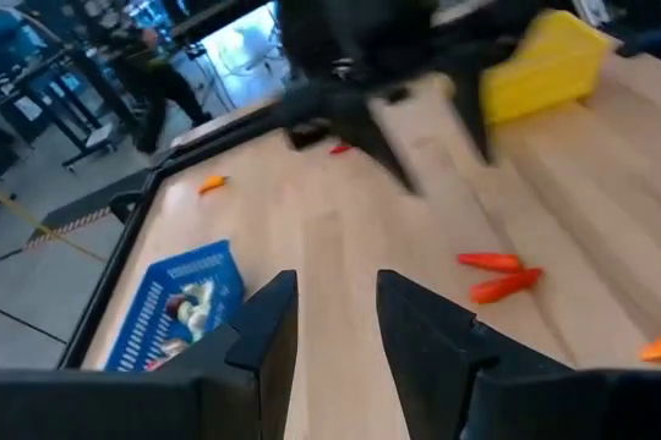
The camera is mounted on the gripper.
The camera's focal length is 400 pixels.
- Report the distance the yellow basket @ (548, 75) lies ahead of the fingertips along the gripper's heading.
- 34.0 centimetres
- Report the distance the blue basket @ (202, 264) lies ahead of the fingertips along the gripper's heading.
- 30.7 centimetres
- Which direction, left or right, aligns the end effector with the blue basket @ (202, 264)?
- Left
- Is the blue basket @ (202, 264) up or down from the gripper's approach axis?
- Down
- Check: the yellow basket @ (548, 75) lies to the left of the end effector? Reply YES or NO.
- NO
